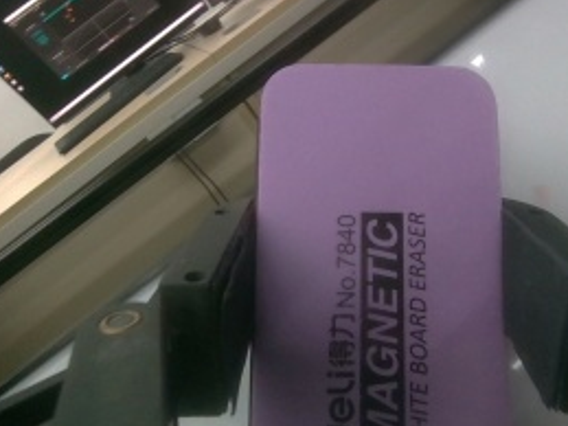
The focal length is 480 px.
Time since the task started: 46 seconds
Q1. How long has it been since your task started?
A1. It has been 46 seconds since the task started.

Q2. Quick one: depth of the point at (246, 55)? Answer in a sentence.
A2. Along the camera's viewing axis, the point at (246, 55) is 1.25 metres out.

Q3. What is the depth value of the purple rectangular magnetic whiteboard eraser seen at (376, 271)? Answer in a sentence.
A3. The purple rectangular magnetic whiteboard eraser seen at (376, 271) is at a depth of 0.09 metres.

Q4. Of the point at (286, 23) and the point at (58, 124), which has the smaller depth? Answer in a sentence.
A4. Between the point at (286, 23) and the point at (58, 124), the one more in the foreground is the point at (286, 23).

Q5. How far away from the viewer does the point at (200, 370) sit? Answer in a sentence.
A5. Seen from the camera, the point at (200, 370) lies at a depth of 0.08 metres.

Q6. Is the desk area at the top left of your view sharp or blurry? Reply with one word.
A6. Blurry

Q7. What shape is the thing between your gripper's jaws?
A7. Rectangular with rounded corners

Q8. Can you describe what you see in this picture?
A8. A purple magnetic whiteboard eraser is between two dark gripper fingers, with a desk and a lit screen in the background.

